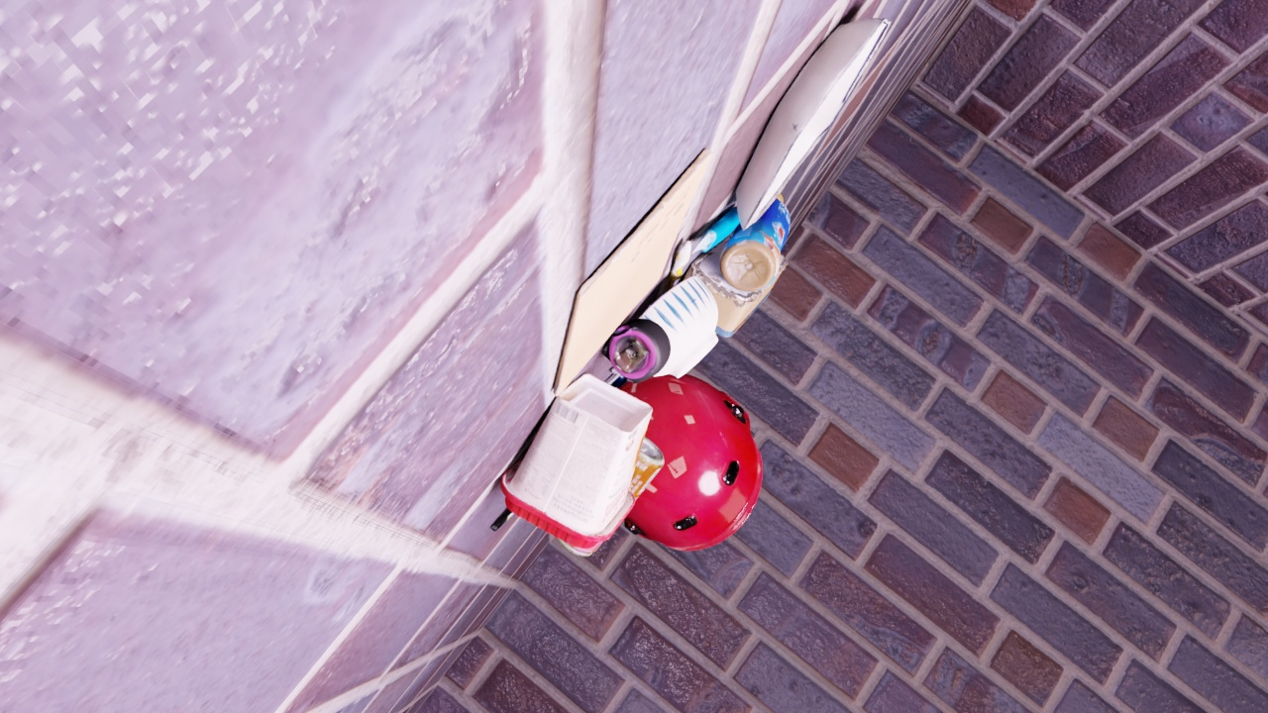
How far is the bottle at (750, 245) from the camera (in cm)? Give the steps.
Endpoints: (720, 272), (790, 213)
Actual size ~ 10.8 cm
Size in the image = sqrt((790 - 720)**2 + (272 - 213)**2) = 92 px
Focal length ~ 910 px
Depth = focal length * actual size / size in the image = 910 * 10.8 / 92 = 106.8 cm
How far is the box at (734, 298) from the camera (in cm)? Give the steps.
Endpoints: (782, 263), (719, 336)
Actual size ~ 11.7 cm
Size in the image = sqrt((782 - 719)**2 + (336 - 263)**2) = 96 px
Depth = focal length * actual size / size in the image = 910 * 11.7 / 96 = 110.9 cm
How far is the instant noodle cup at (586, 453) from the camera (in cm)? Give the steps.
Endpoints: (632, 396), (543, 529)
Actual size ~ 15.0 cm
Size in the image = sqrt((632 - 543)**2 + (529 - 396)**2) = 160 px
Depth = focal length * actual size / size in the image = 910 * 15.0 / 160 = 85.3 cm
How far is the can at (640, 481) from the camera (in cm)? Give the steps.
Endpoints: (661, 450), (566, 552)
Actual size ~ 15.8 cm
Size in the image = sqrt((661 - 566)**2 + (552 - 450)**2) = 139 px
Depth = focal length * actual size / size in the image = 910 * 15.8 / 139 = 103.4 cm
